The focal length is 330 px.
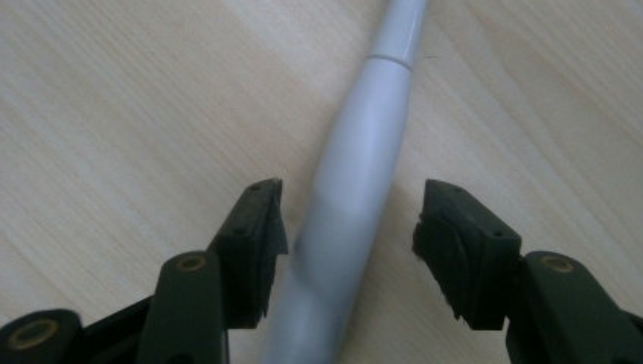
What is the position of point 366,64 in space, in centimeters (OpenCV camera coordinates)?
(1.6, -4.2, 12.0)

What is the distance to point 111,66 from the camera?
0.123m

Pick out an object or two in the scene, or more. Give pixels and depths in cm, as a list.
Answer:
- white toothbrush-like handle (357, 172): 10.9 cm

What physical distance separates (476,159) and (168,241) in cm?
12.2

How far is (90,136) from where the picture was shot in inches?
4.87

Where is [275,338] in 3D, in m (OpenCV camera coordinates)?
(-0.016, 0.053, 0.112)

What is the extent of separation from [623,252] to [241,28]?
0.173 m

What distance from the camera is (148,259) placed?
126mm

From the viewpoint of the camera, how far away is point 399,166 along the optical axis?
0.127 meters

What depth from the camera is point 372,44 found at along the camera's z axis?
12.2cm

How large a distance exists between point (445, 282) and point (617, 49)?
0.122 m

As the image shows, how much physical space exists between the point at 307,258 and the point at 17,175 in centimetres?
11.4

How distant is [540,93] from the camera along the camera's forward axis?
0.128 m

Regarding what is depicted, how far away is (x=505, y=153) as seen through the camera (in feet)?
0.420

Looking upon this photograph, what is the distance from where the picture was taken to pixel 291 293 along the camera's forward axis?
0.111 m
